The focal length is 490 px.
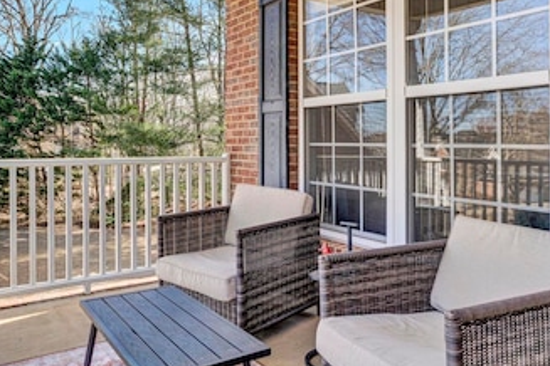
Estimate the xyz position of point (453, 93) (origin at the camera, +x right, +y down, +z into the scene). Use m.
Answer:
(0.99, -0.50, 2.68)

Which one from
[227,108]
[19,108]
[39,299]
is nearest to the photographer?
[39,299]

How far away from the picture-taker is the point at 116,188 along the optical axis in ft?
13.8

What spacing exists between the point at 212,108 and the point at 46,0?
165 inches

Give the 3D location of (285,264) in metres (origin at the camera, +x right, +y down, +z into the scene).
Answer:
(0.06, 0.49, 3.08)

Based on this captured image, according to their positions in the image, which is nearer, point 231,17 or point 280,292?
point 280,292

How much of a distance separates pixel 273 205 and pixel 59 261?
6.10 m

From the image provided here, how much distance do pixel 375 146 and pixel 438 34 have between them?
827 millimetres

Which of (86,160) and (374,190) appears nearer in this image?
(374,190)

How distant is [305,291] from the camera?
3.24m

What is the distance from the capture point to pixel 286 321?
3.35 metres

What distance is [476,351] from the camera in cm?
147

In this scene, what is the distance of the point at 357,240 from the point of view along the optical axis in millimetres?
3373

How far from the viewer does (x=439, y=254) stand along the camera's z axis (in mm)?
2298

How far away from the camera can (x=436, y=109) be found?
9.21ft

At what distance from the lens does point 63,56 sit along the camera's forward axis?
9597 millimetres

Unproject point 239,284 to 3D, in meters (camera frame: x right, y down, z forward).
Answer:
(-0.19, 0.56, 2.81)

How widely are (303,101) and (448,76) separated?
135 centimetres

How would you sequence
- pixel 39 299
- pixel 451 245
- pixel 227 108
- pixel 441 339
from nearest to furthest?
pixel 441 339 < pixel 451 245 < pixel 39 299 < pixel 227 108

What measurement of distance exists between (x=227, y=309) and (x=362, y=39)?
6.43 ft

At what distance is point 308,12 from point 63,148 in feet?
24.8

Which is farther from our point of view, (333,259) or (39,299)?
(39,299)

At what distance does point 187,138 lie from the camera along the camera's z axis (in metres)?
9.65
